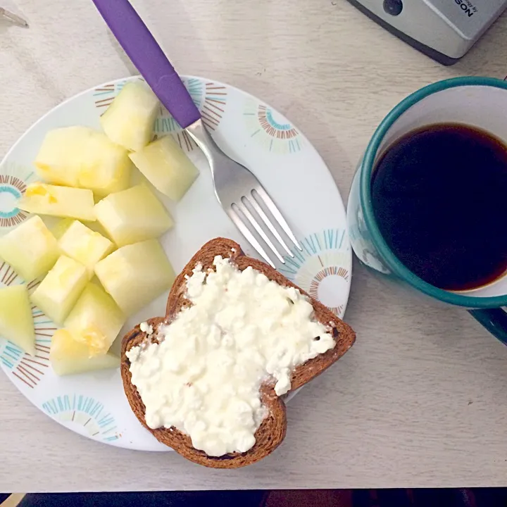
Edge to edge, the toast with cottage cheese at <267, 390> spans 0.117 metres.
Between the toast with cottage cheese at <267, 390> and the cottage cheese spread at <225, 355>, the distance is 0.031 metres.
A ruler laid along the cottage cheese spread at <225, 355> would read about 0.104 metres.
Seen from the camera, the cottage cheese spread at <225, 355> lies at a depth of 0.493 metres.
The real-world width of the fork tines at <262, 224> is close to 0.025 metres.
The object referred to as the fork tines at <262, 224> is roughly 0.046 metres long.
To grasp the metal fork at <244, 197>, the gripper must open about 0.025 metres.
